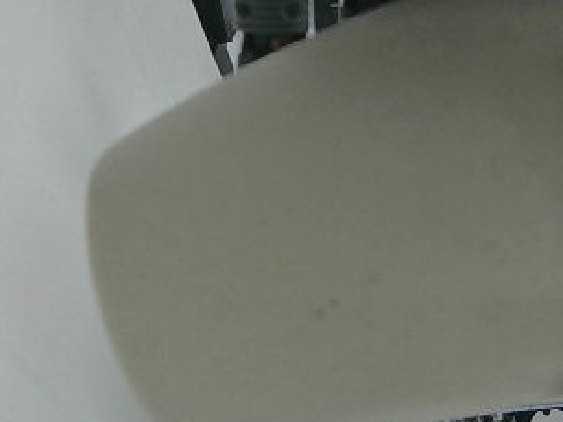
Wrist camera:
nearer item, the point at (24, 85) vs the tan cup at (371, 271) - the tan cup at (371, 271)
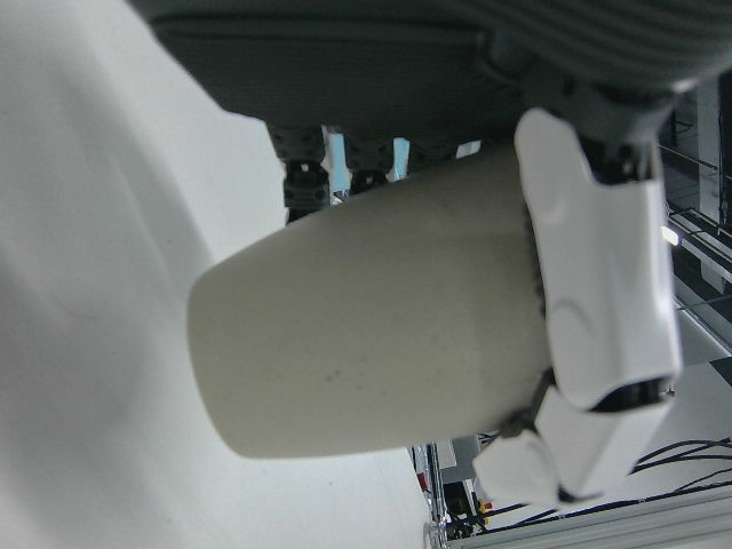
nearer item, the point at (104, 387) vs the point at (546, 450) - the point at (546, 450)
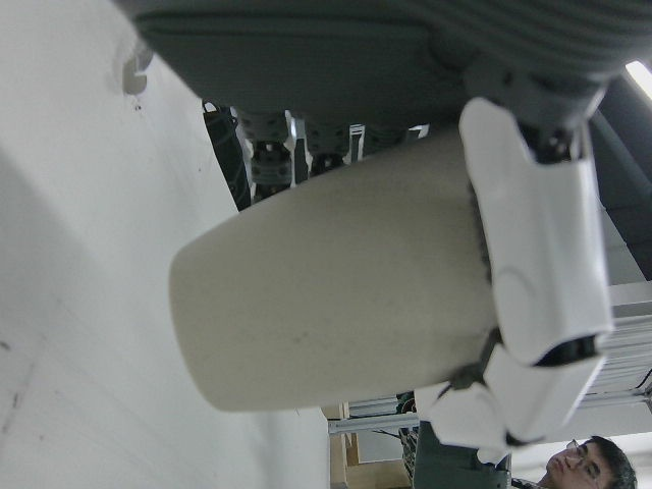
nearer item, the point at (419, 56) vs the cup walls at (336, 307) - the point at (419, 56)
